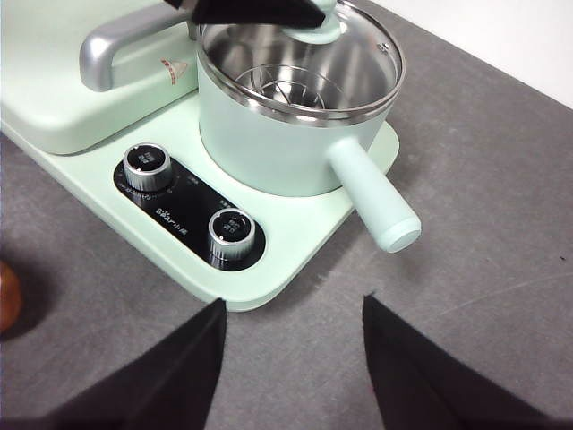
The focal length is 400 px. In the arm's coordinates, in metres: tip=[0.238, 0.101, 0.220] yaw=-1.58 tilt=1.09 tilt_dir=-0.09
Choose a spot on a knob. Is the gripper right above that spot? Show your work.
Knob: at (148, 169)
Spot straight below the gripper: below the picture
Error right in the picture ~ -0.092 m
Error up in the picture ~ 0.160 m
Picture right, in the arm's axes = (cos(yaw), sin(yaw)) = (cos(-1.58), sin(-1.58)) = (-0.009, -1.000)
Picture up, in the arm's axes = (-sin(yaw), cos(yaw)) = (1.000, -0.009)
Move = error right * picture right + error up * picture up = -0.092 * (-0.009, -1.000) + 0.160 * (1.000, -0.009) = (0.161, 0.091) m
Target = tip + move = (0.238, 0.101) + (0.161, 0.091) = (0.399, 0.192) m
Distance to move = sqrt(0.161**2 + 0.091**2) = 0.185 m
Lined up (within 0.02 m)? 0.185 >= 0.02, so no
